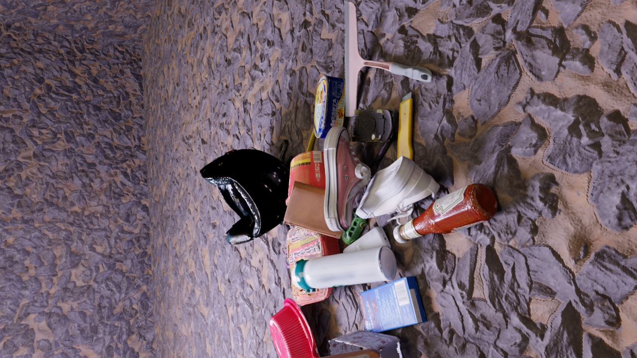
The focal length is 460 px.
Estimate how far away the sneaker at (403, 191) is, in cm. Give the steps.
Edges: (359, 217), (424, 170)
Physical span across the view ≈ 15.1 cm
Apparent span = √((424 − 359)² + (217 − 170)²) = 80 px
Depth = focal length × physical span ÷ apparent span = 460 × 15.1 ÷ 80 = 86.8 cm
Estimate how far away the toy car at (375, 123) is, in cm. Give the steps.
Edges: (352, 128), (393, 127)
Physical span across the view ≈ 8.5 cm
Apparent span = √((393 − 352)² + (128 − 127)²) = 41 px
Depth = focal length × physical span ÷ apparent span = 460 × 8.5 ÷ 41 = 95.4 cm
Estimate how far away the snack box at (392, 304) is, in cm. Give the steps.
Edges: (362, 311), (420, 298)
Physical span across the view ≈ 11.6 cm
Apparent span = √((420 − 362)² + (311 − 298)²) = 59 px
Depth = focal length × physical span ÷ apparent span = 460 × 11.6 ÷ 59 = 90.4 cm
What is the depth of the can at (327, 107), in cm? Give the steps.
Edges: (328, 75), (324, 138)
Physical span across the view ≈ 14.7 cm
Apparent span = √((328 − 324)² + (138 − 75)²) = 63 px
Depth = focal length × physical span ÷ apparent span = 460 × 14.7 ÷ 63 = 107.3 cm
